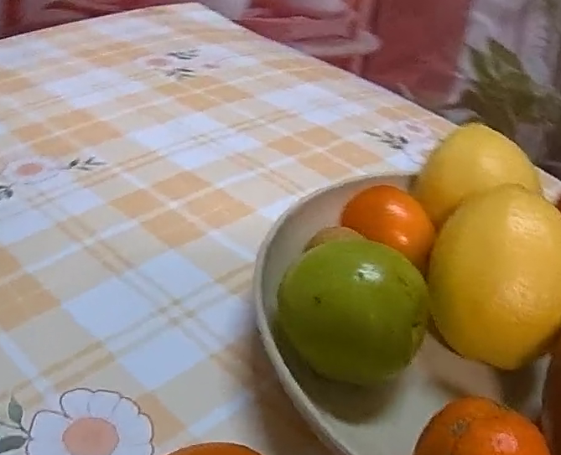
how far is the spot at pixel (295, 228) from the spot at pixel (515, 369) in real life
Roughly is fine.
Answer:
Roughly 0.10 meters.
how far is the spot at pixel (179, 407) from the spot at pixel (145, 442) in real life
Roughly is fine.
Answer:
Roughly 0.02 meters.
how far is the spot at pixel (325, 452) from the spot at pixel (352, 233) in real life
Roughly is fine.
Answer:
Roughly 0.08 meters.
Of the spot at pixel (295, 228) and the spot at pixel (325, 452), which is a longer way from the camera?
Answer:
The spot at pixel (295, 228).
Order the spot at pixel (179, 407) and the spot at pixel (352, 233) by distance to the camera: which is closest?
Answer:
The spot at pixel (179, 407).
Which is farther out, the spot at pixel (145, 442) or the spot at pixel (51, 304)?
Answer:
The spot at pixel (51, 304).
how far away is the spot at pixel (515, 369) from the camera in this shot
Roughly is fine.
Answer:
Roughly 0.20 meters.
